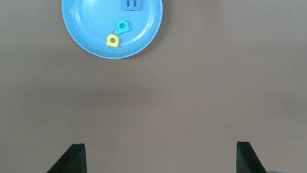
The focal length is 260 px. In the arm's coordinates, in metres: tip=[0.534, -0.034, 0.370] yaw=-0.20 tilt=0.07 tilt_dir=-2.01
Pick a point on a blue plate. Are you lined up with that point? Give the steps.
Blue plate: pixel (85, 14)
Going straight down, the gripper lands at: (176, 52)
Gap right in the picture: about -0.186 m
Gap up in the picture: about 0.081 m
Picture right, in the arm's axes = (cos(yaw), sin(yaw)) = (cos(-0.20), sin(-0.20)) = (0.980, -0.199)
Picture up, in the arm's axes = (-sin(yaw), cos(yaw)) = (0.199, 0.980)
Move = gap right * picture right + gap up * picture up = -0.186 * (0.980, -0.199) + 0.081 * (0.199, 0.980) = (-0.166, 0.116) m
New position = tip + move = (0.534, -0.034) + (-0.166, 0.116) = (0.368, 0.082) m
Distance to move = sqrt((-0.166)^2 + 0.116^2) = 0.203 m
Lined up (within 0.02 m)? 0.203 >= 0.02, so no
